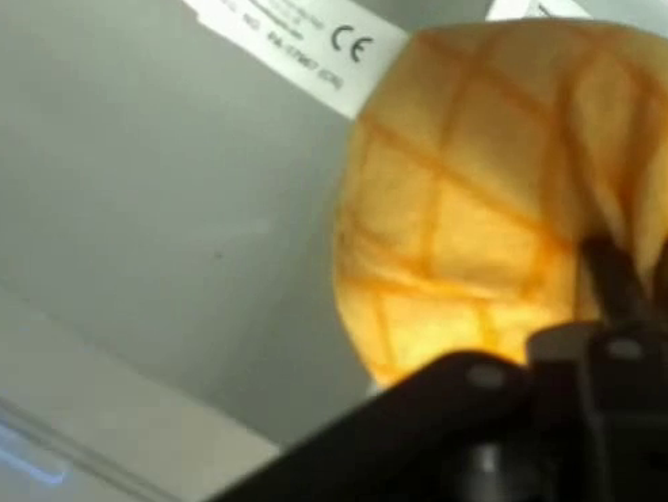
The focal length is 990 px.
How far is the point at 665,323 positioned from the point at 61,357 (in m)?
0.105

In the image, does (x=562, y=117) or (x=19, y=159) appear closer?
(x=562, y=117)

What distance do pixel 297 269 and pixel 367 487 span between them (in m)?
0.309

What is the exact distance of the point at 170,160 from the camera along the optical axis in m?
0.407

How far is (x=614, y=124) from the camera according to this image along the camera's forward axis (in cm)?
16.3

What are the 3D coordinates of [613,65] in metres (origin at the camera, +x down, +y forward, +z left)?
(-0.032, 0.169, -0.049)

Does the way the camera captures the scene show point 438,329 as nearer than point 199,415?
Yes

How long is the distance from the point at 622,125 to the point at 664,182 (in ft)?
0.042

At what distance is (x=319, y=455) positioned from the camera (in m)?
0.108

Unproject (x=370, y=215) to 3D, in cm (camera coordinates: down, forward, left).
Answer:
(-0.6, 17.2, -0.7)

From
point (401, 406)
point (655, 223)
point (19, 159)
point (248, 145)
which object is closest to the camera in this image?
point (401, 406)

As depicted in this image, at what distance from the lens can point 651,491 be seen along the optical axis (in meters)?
0.092

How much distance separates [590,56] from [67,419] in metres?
0.110

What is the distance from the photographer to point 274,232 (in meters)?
0.415

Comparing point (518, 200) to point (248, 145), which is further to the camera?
point (248, 145)

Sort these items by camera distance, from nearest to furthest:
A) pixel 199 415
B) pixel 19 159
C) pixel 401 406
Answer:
pixel 401 406
pixel 199 415
pixel 19 159

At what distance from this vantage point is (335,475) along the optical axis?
0.104 meters

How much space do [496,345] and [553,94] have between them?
0.144 ft

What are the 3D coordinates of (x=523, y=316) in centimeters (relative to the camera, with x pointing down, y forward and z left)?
(1.1, 16.2, -3.1)

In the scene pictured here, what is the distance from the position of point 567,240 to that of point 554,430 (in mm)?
45

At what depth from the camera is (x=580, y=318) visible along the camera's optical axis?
0.155 m

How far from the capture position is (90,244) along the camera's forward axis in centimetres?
37.5

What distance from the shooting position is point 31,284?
1.180ft
